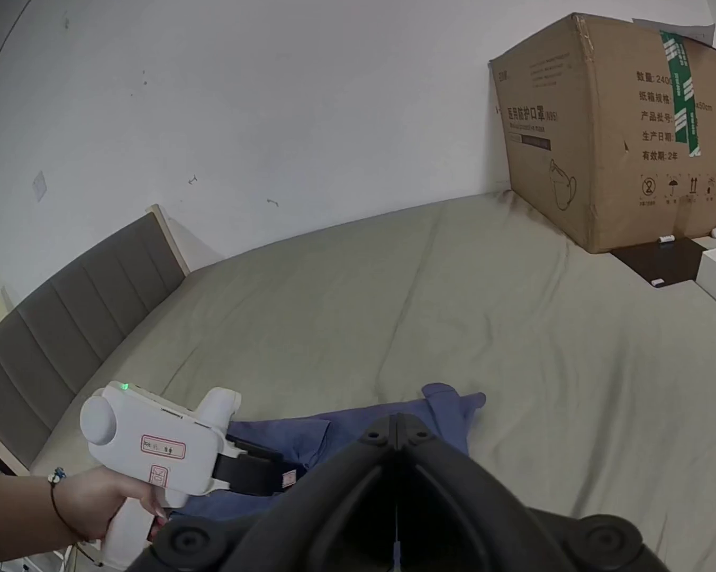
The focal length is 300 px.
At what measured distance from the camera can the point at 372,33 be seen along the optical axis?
0.812 m

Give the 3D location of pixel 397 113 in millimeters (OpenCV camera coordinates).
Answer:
(127, -617, 957)

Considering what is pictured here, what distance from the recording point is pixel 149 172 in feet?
3.779

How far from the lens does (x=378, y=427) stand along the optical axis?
96 millimetres

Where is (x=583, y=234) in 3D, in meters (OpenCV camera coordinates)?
(0.488, -0.118, 0.523)

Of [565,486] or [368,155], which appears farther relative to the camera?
[368,155]

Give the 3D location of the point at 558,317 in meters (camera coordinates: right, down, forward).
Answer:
(0.306, 0.047, 0.390)

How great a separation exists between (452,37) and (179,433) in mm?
1235

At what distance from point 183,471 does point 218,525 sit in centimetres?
19.8

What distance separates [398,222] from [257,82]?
77.0 centimetres

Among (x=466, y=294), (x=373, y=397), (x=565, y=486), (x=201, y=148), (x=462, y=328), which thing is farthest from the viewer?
(x=201, y=148)

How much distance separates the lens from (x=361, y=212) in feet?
3.801

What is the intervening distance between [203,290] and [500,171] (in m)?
1.195

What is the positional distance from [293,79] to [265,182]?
16.48 inches

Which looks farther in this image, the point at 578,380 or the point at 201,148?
the point at 201,148

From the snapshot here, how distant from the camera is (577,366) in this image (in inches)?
12.04

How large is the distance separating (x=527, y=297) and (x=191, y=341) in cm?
76.3

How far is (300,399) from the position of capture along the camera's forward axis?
41.8cm

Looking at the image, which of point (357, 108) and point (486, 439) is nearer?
point (486, 439)

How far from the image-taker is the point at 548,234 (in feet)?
2.042

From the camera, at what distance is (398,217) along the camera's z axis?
1.024 metres

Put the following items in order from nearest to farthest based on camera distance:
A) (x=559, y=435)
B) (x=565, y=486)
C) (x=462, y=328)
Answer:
(x=565, y=486)
(x=559, y=435)
(x=462, y=328)

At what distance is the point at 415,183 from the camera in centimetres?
107.7
